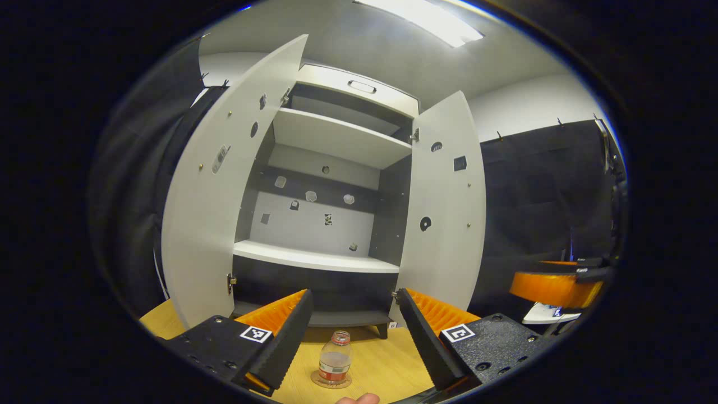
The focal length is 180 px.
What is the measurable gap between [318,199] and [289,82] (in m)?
0.543

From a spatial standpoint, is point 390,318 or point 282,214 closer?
point 390,318

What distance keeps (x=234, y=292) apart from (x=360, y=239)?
591 mm

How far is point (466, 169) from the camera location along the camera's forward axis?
0.384 meters

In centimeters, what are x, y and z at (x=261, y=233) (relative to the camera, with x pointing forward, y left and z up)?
(66.0, 39.9, -13.5)

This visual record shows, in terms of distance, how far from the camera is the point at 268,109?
1.203 ft

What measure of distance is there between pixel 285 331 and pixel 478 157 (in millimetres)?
484

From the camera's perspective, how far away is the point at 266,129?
42.8 cm

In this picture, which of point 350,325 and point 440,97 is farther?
point 440,97

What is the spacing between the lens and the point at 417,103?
66.0 centimetres

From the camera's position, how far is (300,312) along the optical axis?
4.19 inches

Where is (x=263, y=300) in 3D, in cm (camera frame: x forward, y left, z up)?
(47.7, 32.7, -37.6)

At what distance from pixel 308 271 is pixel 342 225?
0.272 metres

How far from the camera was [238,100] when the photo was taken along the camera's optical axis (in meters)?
0.193

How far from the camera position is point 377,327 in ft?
1.807

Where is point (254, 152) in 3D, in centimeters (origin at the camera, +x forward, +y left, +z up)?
(39.3, 26.8, 15.6)

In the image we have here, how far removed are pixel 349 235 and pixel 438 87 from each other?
7.890ft

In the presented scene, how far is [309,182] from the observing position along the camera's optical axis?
0.751m

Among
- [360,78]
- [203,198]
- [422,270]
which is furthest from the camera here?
[360,78]

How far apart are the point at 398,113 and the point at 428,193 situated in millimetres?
408

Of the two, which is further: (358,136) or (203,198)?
(358,136)

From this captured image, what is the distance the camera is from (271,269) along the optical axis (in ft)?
2.114

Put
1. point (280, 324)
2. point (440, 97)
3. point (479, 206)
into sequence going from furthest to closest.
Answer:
point (440, 97) → point (479, 206) → point (280, 324)
